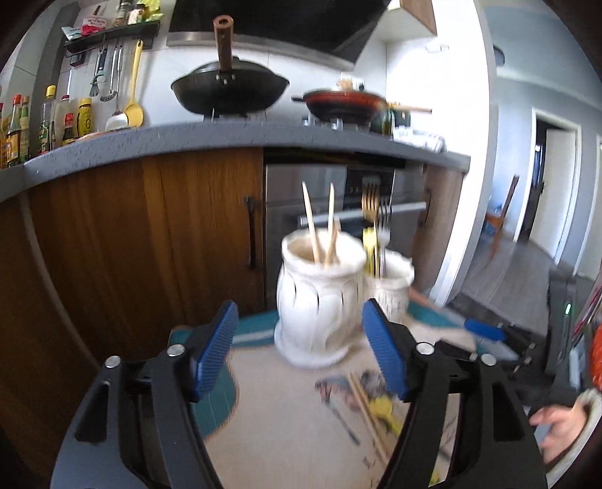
Distance of the spot at (205,127) from the lens (mm)? A rough figure will do. Return JSON.
Answer: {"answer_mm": 297}
Estimate how far from the lens the spot at (389,342) is. Use mm. A rough figure will do. Return JSON.
Answer: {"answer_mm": 83}
Depth to the spot at (248,95), please. Use mm. A rough figure will do. Return JSON.
Answer: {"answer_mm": 510}
Can you tell if the spot at (448,349) is closer to the camera than the spot at (435,191)? Return JSON.
Answer: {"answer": true}
What's the difference between how far the spot at (222,216) is and how far the spot at (374,280) is from the camera (mm)? A rough figure will do. Return JSON.
Answer: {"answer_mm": 155}
